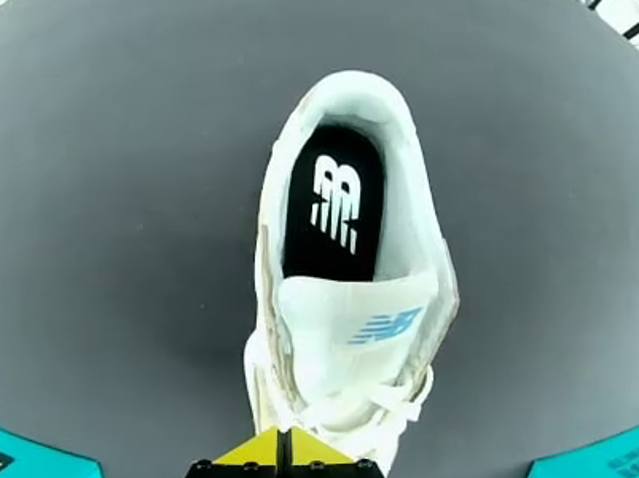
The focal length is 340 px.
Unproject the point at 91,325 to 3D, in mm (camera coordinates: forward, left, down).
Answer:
(227, 189, 65)

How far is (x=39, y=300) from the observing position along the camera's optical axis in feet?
0.74

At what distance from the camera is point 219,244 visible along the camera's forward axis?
242 mm

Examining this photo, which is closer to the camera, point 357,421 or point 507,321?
point 357,421

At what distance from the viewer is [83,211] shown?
23.9cm

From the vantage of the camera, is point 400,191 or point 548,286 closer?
point 400,191

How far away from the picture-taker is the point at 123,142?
24.8 centimetres

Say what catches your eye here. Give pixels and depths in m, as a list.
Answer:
- black insole [337,203]: 0.208 m

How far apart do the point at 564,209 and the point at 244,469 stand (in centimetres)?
34.3

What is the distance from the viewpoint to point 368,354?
123 mm

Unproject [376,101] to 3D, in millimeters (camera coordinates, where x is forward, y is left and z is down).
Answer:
(146, -27, -65)

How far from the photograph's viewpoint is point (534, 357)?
0.25 metres

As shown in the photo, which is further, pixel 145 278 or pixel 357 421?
pixel 145 278

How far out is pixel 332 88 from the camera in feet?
0.46

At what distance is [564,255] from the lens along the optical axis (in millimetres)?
263

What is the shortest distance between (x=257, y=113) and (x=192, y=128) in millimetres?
54

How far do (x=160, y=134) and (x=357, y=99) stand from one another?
0.18 metres

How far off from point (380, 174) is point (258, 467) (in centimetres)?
17.8
